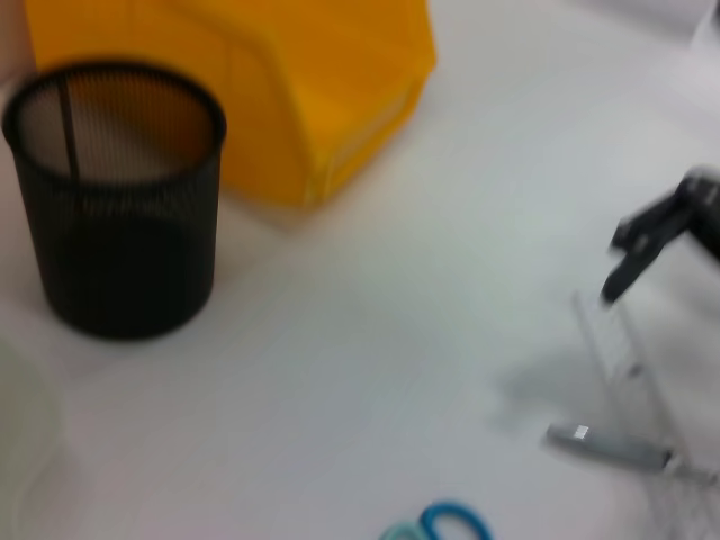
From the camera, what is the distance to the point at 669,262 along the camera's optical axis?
0.443 metres

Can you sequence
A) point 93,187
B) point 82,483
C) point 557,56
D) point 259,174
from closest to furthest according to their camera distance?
point 93,187, point 82,483, point 259,174, point 557,56

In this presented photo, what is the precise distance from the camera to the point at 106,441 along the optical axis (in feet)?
0.956

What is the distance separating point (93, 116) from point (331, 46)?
0.189 meters

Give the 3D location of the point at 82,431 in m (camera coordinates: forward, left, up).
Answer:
(0.292, 0.114, -0.067)

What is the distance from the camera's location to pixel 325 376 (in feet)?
1.095

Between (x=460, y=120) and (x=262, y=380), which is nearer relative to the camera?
(x=262, y=380)

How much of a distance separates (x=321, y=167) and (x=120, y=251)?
111 millimetres

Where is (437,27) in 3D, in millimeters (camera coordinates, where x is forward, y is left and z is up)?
(591, -73, 210)

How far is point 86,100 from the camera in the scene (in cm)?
30.1

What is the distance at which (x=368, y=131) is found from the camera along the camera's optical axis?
38.8 cm

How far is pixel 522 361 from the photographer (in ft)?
1.196

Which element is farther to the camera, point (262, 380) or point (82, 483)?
point (262, 380)

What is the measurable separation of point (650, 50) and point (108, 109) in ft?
1.723

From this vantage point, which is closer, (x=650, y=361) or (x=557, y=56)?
(x=650, y=361)

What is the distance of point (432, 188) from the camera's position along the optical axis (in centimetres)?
44.6

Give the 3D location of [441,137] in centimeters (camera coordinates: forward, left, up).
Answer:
(48.4, -6.3, 9.5)

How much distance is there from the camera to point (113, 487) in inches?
11.01

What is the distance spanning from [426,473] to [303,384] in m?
0.070

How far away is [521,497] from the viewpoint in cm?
31.2

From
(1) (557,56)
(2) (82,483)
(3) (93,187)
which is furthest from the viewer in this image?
(1) (557,56)

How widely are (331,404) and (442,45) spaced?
0.363m

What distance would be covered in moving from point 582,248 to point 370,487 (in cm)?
22.1
